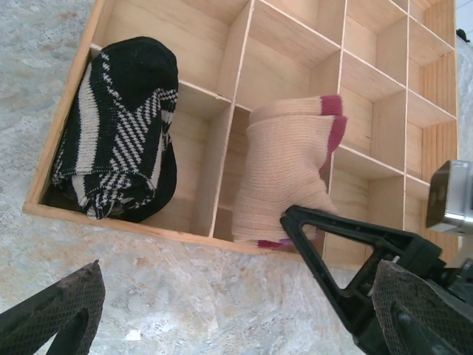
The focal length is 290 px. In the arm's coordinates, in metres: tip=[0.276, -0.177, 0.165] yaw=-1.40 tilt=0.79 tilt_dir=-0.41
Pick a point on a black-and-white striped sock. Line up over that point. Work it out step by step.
Black-and-white striped sock: at (115, 159)
Going straight down, the gripper lands at: (144, 247)
Offset right in the picture ≈ -0.032 m
Offset up in the picture ≈ 0.057 m
Picture right, in the arm's axes = (cos(yaw), sin(yaw)) = (cos(-1.40), sin(-1.40)) = (0.170, -0.985)
Picture up, in the arm's axes = (-sin(yaw), cos(yaw)) = (0.985, 0.170)
Move = offset right * picture right + offset up * picture up = -0.032 * (0.170, -0.985) + 0.057 * (0.985, 0.170) = (0.051, 0.041) m
Target = tip + move = (0.276, -0.177) + (0.051, 0.041) = (0.327, -0.136) m
Length of the move = sqrt(0.051^2 + 0.041^2) = 0.065 m
Lined up already (within 0.02 m)? 0.065 >= 0.02, so no
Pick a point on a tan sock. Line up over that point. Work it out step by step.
Tan sock: at (293, 134)
Going straight down, the gripper lands at: (144, 247)
Offset right in the picture ≈ 0.076 m
Offset up in the picture ≈ 0.077 m
Picture right, in the arm's axes = (cos(yaw), sin(yaw)) = (cos(-1.40), sin(-1.40)) = (0.170, -0.985)
Picture up, in the arm's axes = (-sin(yaw), cos(yaw)) = (0.985, 0.170)
Move = offset right * picture right + offset up * picture up = 0.076 * (0.170, -0.985) + 0.077 * (0.985, 0.170) = (0.089, -0.062) m
Target = tip + move = (0.276, -0.177) + (0.089, -0.062) = (0.365, -0.239) m
Length of the move = sqrt(0.089^2 + (-0.062)^2) = 0.108 m
Lined up already (within 0.02 m)? 0.108 >= 0.02, so no
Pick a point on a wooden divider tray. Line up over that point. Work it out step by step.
Wooden divider tray: at (267, 42)
Going straight down, the gripper lands at: (144, 247)
Offset right in the picture ≈ 0.116 m
Offset up in the picture ≈ 0.210 m
Picture right, in the arm's axes = (cos(yaw), sin(yaw)) = (cos(-1.40), sin(-1.40)) = (0.170, -0.985)
Picture up, in the arm's axes = (-sin(yaw), cos(yaw)) = (0.985, 0.170)
Move = offset right * picture right + offset up * picture up = 0.116 * (0.170, -0.985) + 0.210 * (0.985, 0.170) = (0.227, -0.079) m
Target = tip + move = (0.276, -0.177) + (0.227, -0.079) = (0.503, -0.256) m
Length of the move = sqrt(0.227^2 + (-0.079)^2) = 0.240 m
Lined up already (within 0.02 m)? 0.240 >= 0.02, so no
